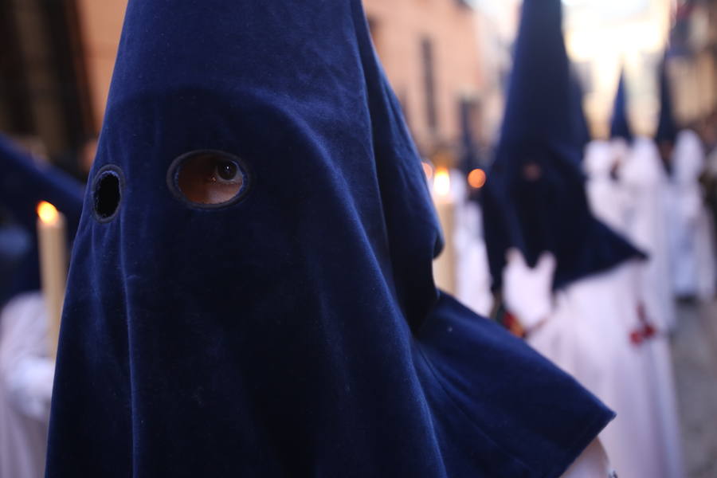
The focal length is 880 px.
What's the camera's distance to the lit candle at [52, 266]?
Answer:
1.48 m
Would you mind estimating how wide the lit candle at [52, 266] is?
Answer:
0.04 m
